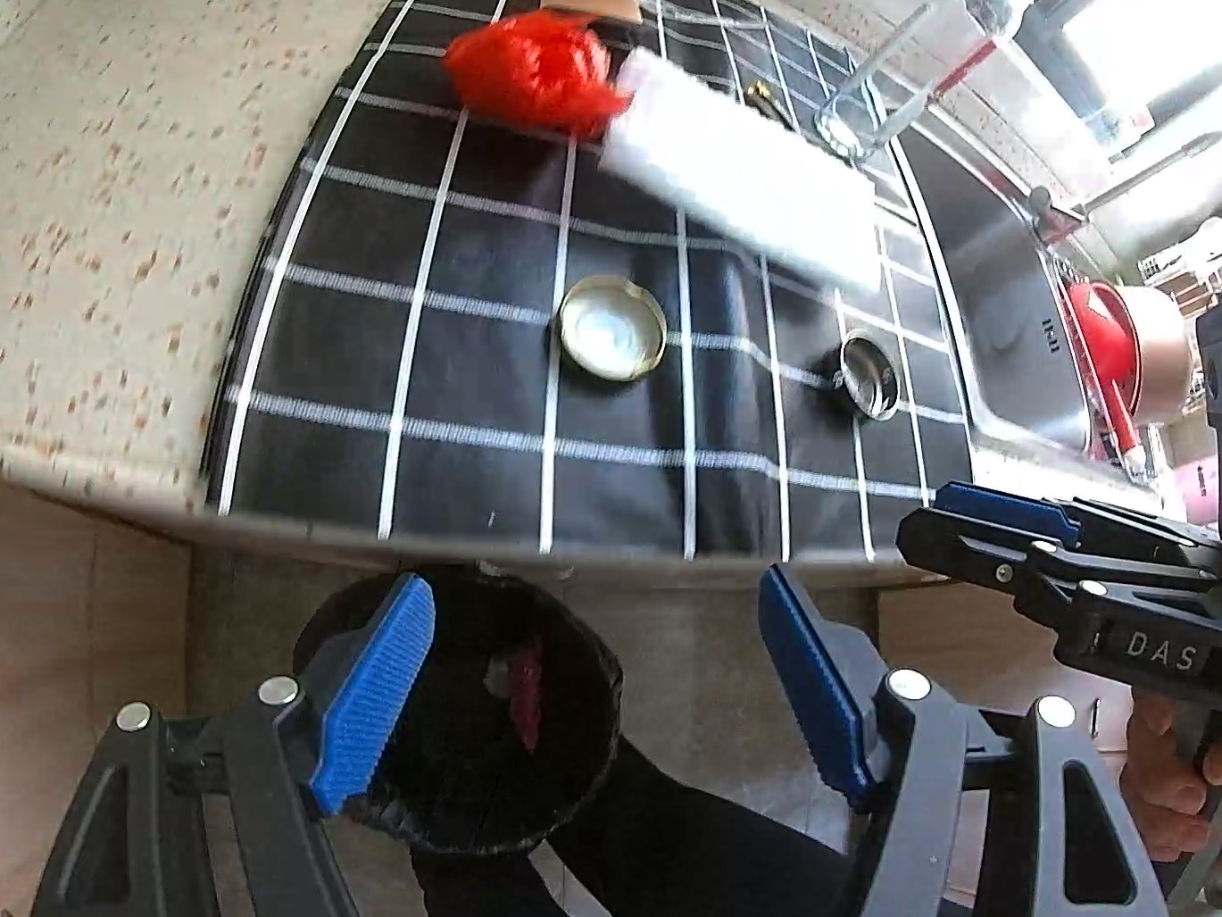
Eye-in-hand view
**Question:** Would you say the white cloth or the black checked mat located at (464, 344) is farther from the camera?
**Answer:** Ranking the white cloth and the black checked mat by depth, the farther comes out as the white cloth.

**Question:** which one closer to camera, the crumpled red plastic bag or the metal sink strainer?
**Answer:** Of the crumpled red plastic bag and the metal sink strainer, the shallower in depth is the crumpled red plastic bag.

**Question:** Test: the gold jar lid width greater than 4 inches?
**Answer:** no

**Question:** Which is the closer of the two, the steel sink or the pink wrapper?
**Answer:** Of the steel sink and the pink wrapper, the one in front from the camera's view is the pink wrapper.

